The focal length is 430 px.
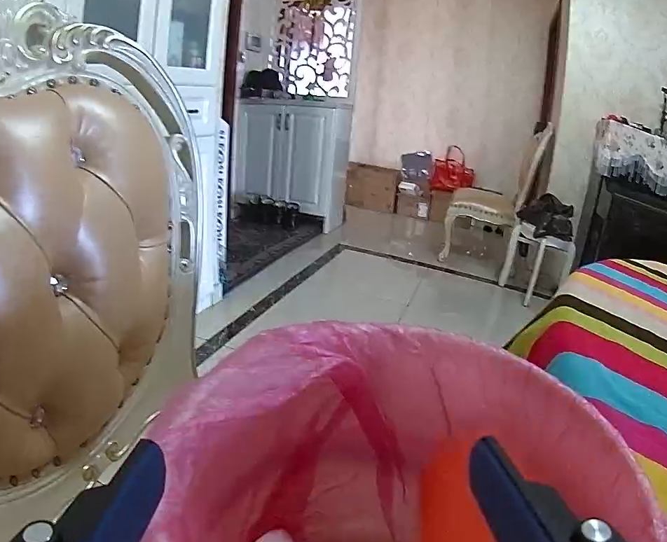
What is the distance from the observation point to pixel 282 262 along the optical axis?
2.60 meters

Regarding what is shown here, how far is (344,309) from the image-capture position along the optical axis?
6.864ft

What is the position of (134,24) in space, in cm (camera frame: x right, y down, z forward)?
(-61.8, -82.2, 112.2)

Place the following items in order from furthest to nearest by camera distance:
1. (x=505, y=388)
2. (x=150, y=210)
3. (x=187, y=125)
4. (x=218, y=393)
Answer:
(x=187, y=125)
(x=150, y=210)
(x=505, y=388)
(x=218, y=393)

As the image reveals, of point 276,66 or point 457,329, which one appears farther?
point 276,66

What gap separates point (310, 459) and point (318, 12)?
344.4 cm

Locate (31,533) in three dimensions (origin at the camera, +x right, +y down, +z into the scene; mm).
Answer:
(-57, 47, 54)

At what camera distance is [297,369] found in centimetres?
22.6

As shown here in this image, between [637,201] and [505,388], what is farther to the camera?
[637,201]

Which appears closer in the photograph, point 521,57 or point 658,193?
point 658,193

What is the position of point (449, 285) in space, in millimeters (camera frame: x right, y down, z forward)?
(696, 76, 2534)

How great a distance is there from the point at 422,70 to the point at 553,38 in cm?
129.5

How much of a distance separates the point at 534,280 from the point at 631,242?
25.83 inches

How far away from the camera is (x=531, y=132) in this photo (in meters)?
3.49

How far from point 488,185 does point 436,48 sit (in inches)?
55.15

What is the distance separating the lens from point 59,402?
0.34 metres

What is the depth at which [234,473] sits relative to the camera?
0.640 ft

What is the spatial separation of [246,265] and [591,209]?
2.06 meters

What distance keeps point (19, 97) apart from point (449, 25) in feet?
13.44

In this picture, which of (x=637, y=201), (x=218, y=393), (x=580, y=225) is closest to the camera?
(x=218, y=393)

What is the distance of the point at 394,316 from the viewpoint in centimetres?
207.6

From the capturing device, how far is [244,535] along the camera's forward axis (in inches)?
8.39

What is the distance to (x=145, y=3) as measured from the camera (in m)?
1.13
